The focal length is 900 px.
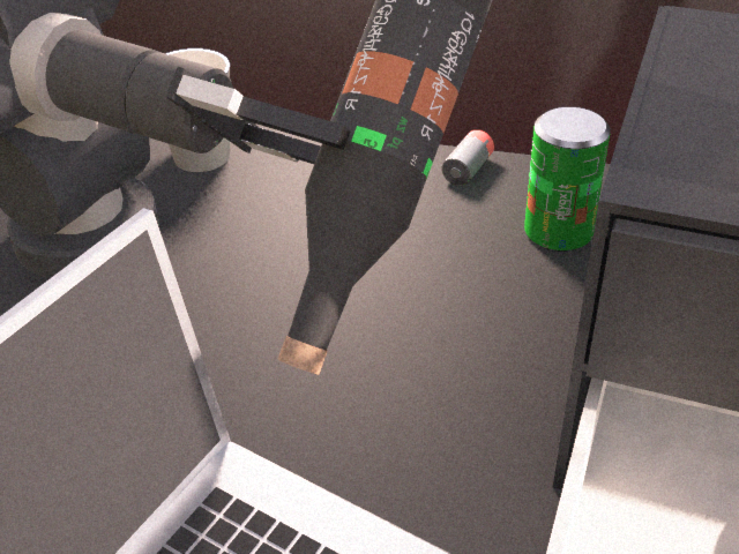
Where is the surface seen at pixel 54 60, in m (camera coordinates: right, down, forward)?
(-0.235, -0.162, 0.674)

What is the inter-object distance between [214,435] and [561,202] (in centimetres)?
37.3

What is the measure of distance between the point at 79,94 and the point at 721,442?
21.33 inches

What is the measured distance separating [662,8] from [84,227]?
536mm

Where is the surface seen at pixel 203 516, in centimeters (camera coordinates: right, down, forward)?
(-11.6, 16.7, 62.9)

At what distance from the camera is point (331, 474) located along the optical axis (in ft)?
2.189

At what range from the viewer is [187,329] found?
0.610 metres

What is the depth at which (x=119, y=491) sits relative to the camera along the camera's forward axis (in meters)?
0.589

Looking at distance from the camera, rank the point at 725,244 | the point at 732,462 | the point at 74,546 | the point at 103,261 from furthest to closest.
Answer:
the point at 732,462, the point at 74,546, the point at 103,261, the point at 725,244

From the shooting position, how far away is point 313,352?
59.9 centimetres

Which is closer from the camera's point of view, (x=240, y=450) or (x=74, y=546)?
(x=74, y=546)

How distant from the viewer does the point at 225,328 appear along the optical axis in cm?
79.0

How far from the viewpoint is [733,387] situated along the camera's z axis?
0.518m

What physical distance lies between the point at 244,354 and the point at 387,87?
287 millimetres

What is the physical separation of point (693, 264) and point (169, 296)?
322 millimetres

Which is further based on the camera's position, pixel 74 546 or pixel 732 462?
pixel 732 462

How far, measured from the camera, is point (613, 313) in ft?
1.690

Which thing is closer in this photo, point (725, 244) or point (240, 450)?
point (725, 244)

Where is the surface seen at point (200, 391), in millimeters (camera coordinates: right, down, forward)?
(-119, 81, 636)

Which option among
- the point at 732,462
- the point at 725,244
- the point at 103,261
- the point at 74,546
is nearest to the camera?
the point at 725,244

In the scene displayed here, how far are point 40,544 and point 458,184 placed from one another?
1.818 feet

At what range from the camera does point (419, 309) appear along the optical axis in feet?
2.622

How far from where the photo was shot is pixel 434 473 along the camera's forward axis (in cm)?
66.5
